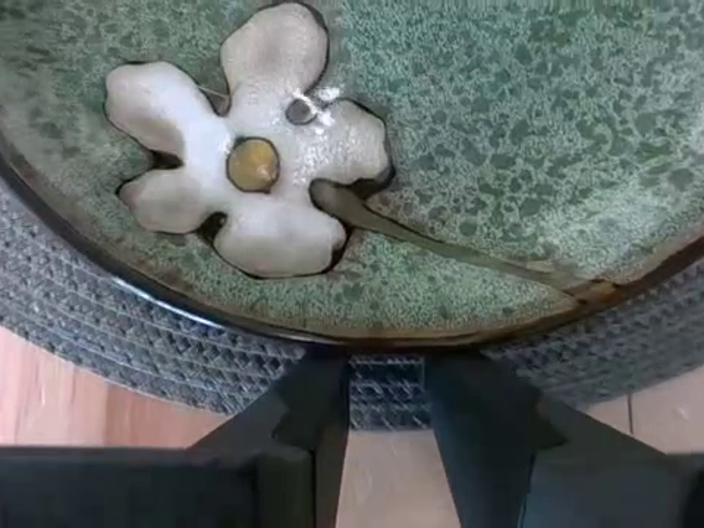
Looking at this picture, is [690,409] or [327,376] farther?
[690,409]

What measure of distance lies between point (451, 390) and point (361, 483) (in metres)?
0.042

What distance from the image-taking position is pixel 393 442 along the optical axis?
114 millimetres

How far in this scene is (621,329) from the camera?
0.106 metres

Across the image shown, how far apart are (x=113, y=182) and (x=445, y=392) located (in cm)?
8.5

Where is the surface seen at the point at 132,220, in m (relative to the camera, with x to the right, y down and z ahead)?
(-0.050, -0.010, 0.107)

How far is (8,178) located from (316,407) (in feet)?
0.298

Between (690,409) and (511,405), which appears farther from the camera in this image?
(690,409)

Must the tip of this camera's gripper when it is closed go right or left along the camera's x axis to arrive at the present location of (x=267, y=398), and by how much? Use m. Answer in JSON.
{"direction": "left", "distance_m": 0.021}

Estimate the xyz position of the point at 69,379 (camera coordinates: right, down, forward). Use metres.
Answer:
(-0.069, 0.028, 0.114)

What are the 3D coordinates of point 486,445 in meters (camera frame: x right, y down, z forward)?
(0.020, 0.028, 0.072)

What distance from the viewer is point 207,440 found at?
5.9 cm

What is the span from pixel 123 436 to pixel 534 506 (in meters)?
0.095

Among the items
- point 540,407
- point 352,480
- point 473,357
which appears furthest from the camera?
point 352,480

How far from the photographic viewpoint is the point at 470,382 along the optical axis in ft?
0.258

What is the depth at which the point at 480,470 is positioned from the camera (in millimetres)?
74

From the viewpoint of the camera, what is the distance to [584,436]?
61mm

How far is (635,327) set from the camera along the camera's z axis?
106 mm

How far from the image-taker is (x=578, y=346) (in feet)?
0.345

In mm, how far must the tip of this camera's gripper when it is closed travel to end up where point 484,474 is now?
40

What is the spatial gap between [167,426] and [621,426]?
0.111 m

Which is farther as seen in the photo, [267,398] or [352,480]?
[352,480]

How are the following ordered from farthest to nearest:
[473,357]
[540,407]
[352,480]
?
[352,480]
[473,357]
[540,407]

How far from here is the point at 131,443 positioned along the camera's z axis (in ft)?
0.367

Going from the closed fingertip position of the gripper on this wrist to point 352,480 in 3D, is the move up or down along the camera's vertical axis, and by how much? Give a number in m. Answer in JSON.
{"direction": "down", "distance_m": 0.031}

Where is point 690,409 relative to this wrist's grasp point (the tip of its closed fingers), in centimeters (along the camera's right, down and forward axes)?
(7.7, 1.6, 1.0)

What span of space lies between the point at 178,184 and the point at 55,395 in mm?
61
